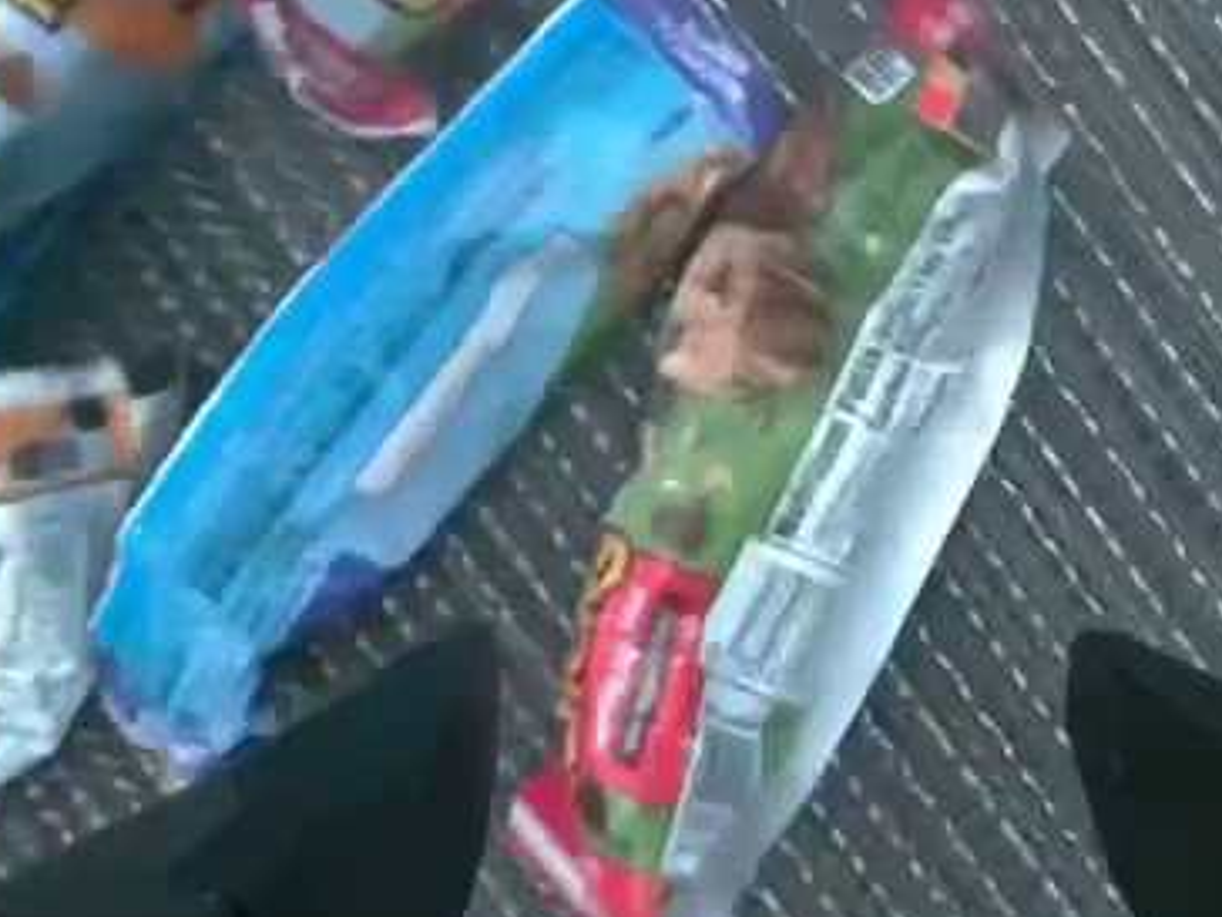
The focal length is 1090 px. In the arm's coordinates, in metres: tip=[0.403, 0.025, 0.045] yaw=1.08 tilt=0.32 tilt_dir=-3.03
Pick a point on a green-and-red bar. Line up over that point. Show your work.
Green-and-red bar: at (787, 562)
Where the gripper would land: (827, 612)
Offset right in the picture ≈ -0.005 m
Offset up in the picture ≈ 0.007 m
Picture right, in the arm's axes = (cos(yaw), sin(yaw)) = (cos(1.08), sin(1.08)) = (0.471, 0.882)
Picture up, in the arm's axes = (-sin(yaw), cos(yaw)) = (-0.882, 0.471)
Move = offset right × picture right + offset up × picture up = -0.005 × (0.471, 0.882) + 0.007 × (-0.882, 0.471) = (-0.009, -0.001) m
Target = tip + move = (0.403, 0.025) + (-0.009, -0.001) = (0.394, 0.024) m
Distance to move = √((-0.009)² + (-0.001)²) = 0.009 m
Lined up to begin with (within 0.02 m)? 0.009 < 0.02, so yes
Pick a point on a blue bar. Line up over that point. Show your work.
Blue bar: at (421, 394)
Where the gripper would land: (827, 612)
Offset right in the picture ≈ -0.054 m
Offset up in the picture ≈ 0.028 m
Picture right, in the arm's axes = (cos(yaw), sin(yaw)) = (cos(1.08), sin(1.08)) = (0.471, 0.882)
Picture up, in the arm's axes = (-sin(yaw), cos(yaw)) = (-0.882, 0.471)
Move = offset right × picture right + offset up × picture up = -0.054 × (0.471, 0.882) + 0.028 × (-0.882, 0.471) = (-0.050, -0.034) m
Target = tip + move = (0.403, 0.025) + (-0.050, -0.034) = (0.353, -0.009) m
Distance to move = √((-0.050)² + (-0.034)²) = 0.060 m
Lined up to begin with (within 0.02 m)? 0.060 ≥ 0.02, so no
